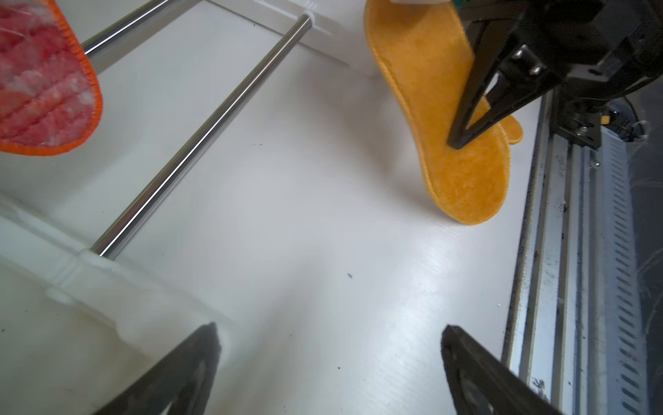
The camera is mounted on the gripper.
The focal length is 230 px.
In the hand cam, gripper up or down to aim squarely at the fuzzy orange-yellow insole located at (415, 35)?
up
From the wrist camera, does the fuzzy orange-yellow insole located at (415, 35) show up left or right of the gripper?
right
How far past the fingertips, in the pointing direction, is the fuzzy orange-yellow insole located at (415, 35), in inches? Round it. Digits only.
6
